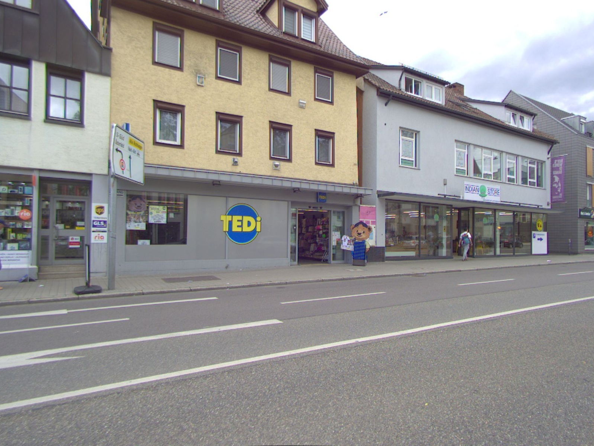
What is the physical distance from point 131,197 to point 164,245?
1.92m

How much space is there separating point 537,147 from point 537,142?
0.37 metres

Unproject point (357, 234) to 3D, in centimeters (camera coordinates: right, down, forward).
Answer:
(273, 48, 1646)

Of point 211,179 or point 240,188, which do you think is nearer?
point 211,179

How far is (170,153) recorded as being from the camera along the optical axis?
42.0 feet

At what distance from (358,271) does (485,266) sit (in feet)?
24.0

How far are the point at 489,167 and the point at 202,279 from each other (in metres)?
20.1

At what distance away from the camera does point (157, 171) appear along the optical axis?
11731mm

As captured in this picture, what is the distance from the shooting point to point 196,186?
13.2m

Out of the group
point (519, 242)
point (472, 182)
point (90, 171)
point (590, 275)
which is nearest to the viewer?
point (90, 171)

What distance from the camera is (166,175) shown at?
12.4m

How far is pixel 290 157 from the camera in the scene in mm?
15331

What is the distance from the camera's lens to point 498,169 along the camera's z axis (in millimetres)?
23777

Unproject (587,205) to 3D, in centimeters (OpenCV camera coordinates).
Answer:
(2345, -138, 2977)

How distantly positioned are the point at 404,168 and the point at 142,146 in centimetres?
1302

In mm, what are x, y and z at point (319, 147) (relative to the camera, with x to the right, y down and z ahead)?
(979, -3231, 16349)

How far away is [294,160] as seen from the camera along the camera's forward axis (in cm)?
1548

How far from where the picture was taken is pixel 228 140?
14105 mm

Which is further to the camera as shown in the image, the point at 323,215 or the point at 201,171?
the point at 323,215

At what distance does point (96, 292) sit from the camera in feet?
28.3

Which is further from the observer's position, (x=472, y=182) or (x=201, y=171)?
(x=472, y=182)

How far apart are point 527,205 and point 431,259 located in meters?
9.81

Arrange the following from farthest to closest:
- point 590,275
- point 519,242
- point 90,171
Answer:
point 519,242
point 590,275
point 90,171
